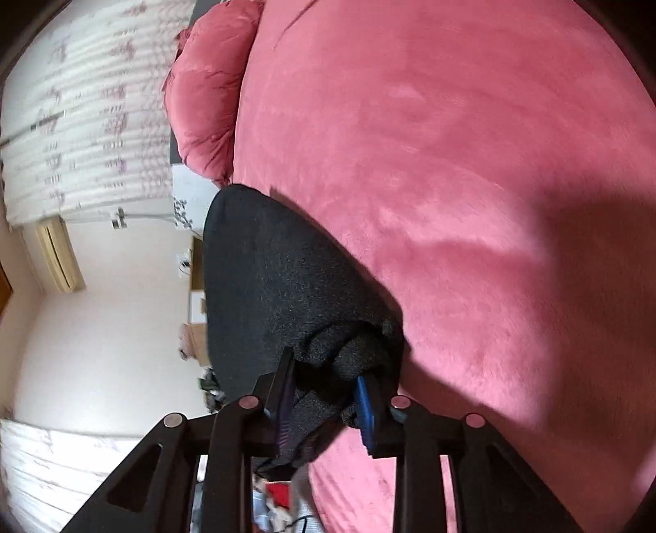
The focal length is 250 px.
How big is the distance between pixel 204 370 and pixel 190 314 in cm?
51.5

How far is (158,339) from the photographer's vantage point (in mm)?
1688

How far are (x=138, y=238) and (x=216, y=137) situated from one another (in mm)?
1472

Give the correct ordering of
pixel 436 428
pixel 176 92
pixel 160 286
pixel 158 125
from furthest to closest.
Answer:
pixel 160 286
pixel 158 125
pixel 176 92
pixel 436 428

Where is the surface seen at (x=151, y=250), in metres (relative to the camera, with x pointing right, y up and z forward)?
(-1.500, 0.311, 1.805)

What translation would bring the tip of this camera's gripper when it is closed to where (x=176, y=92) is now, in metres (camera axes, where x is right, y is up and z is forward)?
(-0.589, 0.802, 0.516)

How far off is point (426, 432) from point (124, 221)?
7.567 feet

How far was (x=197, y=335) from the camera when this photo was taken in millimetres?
1486

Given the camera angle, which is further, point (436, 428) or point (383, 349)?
point (383, 349)

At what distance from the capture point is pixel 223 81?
63.2cm

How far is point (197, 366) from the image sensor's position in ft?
5.62

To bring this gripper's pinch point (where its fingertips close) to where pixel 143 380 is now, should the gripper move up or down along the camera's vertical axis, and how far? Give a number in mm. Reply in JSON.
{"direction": "down", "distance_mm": 692}

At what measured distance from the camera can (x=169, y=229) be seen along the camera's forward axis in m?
1.76

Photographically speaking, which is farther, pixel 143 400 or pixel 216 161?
pixel 143 400

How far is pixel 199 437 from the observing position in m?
0.06

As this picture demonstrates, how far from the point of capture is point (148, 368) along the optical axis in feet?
5.07

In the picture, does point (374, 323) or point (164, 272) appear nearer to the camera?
point (374, 323)

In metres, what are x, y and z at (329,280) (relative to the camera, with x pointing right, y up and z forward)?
(0.002, 0.003, 0.120)

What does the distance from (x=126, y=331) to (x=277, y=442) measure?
222.6 cm

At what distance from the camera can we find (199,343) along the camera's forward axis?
152.2cm

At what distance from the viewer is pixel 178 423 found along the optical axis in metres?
0.06

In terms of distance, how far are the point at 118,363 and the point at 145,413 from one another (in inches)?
17.73

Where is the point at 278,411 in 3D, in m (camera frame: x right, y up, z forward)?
(-0.015, -0.041, 0.074)

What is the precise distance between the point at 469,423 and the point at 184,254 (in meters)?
2.31

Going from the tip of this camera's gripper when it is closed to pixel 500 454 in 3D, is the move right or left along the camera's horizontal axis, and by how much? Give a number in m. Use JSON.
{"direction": "right", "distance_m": 0.048}

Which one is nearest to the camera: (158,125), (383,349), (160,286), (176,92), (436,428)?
(436,428)

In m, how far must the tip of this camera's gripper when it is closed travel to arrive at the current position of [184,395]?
1.96
